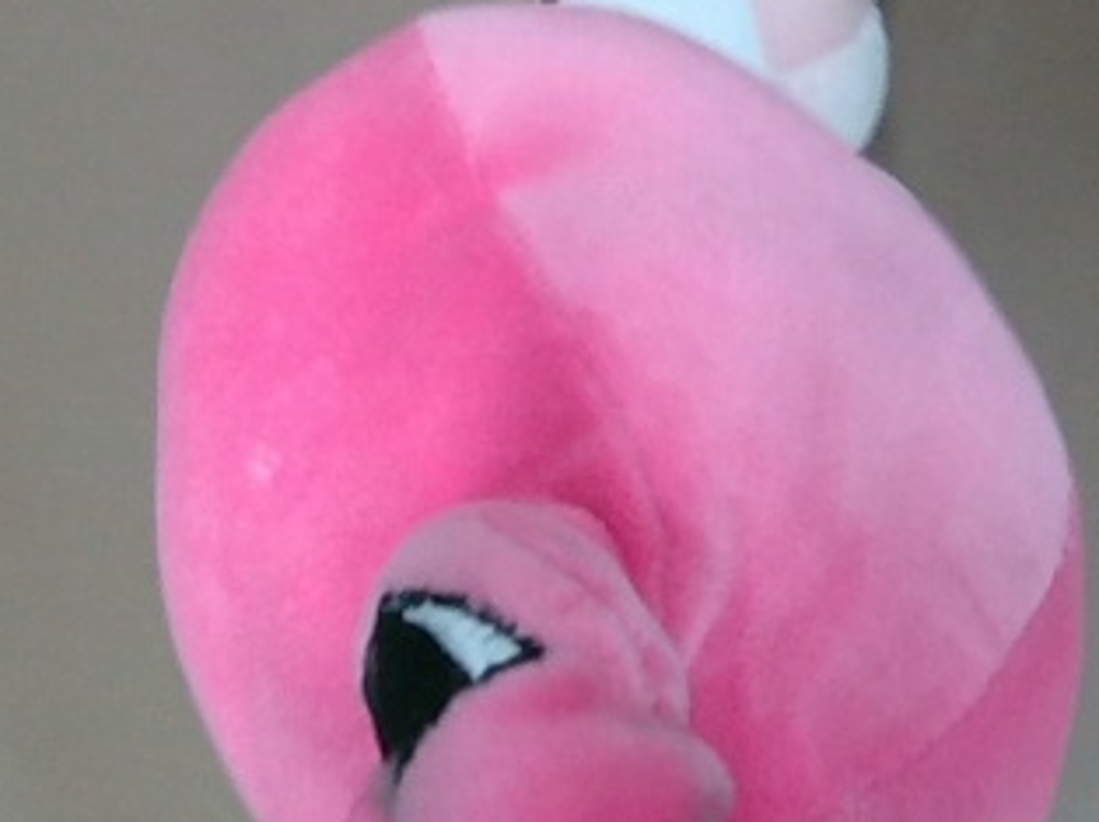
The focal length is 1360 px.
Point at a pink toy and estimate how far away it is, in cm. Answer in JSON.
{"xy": [621, 526], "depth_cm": 16.1}
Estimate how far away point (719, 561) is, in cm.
16.7
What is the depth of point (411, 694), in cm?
13.7
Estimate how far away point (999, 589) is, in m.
0.197
